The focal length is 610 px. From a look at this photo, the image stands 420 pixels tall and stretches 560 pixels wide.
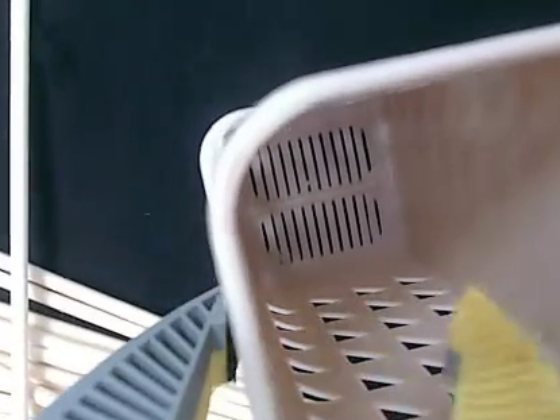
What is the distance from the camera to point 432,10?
9.30 inches

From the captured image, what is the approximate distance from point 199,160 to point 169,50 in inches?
1.64

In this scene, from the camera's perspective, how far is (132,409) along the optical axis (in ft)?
0.305

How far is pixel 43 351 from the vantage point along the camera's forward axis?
0.230 metres

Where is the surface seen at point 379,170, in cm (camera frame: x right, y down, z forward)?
(3.8, -1.5, 23.6)

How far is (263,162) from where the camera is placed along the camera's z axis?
232 mm

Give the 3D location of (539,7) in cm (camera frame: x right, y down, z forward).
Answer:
(10.1, -7.9, 24.2)

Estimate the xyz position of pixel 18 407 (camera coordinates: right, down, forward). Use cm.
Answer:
(-9.9, 7.4, 23.1)

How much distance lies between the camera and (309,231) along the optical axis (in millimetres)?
234

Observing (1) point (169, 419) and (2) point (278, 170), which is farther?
(2) point (278, 170)

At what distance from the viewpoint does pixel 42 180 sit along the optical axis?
0.739 feet

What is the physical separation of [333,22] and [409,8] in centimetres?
3.0

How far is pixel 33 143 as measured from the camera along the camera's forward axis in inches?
8.78

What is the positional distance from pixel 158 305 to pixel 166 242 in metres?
0.025

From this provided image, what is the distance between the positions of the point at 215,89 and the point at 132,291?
83 millimetres

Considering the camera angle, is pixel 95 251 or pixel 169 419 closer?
pixel 169 419

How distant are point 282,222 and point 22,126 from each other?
0.101m

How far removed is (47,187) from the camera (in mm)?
226

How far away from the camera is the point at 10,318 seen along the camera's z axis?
8.89 inches

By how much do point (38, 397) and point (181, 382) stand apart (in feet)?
0.520

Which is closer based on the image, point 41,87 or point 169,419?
point 169,419
